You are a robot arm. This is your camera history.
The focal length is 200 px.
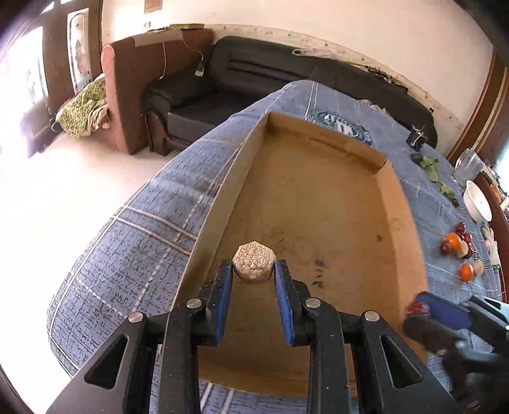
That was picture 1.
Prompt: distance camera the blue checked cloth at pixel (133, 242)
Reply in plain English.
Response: It's 5.5 in away.

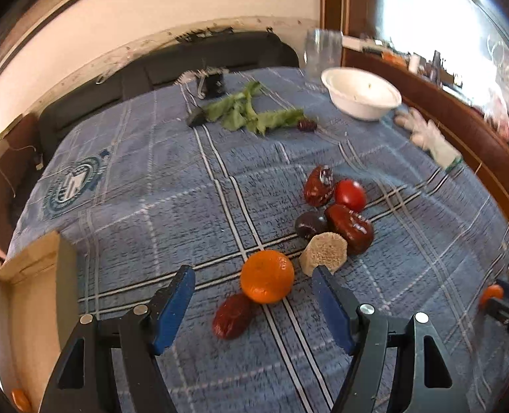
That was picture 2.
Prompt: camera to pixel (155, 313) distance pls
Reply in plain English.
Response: It's roughly 2.6 in from the lens.

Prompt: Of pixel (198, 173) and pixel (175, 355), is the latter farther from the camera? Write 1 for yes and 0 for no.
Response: 0

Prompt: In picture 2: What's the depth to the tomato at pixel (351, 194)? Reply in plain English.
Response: 6.3 in.

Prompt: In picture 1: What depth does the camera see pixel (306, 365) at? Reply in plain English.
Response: Pixel (306, 365) sits about 4.3 in away.

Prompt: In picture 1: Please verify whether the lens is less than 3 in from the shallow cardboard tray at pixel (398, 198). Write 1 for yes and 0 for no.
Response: 0

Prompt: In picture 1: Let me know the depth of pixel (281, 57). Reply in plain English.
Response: Depth: 40.2 in.

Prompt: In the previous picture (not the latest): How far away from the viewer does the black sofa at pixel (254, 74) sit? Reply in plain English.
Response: Depth: 44.4 in.

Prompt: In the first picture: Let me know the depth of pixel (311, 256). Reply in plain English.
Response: Around 6.5 in.

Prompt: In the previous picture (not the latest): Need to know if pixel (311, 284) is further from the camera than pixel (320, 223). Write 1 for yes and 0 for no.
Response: 0

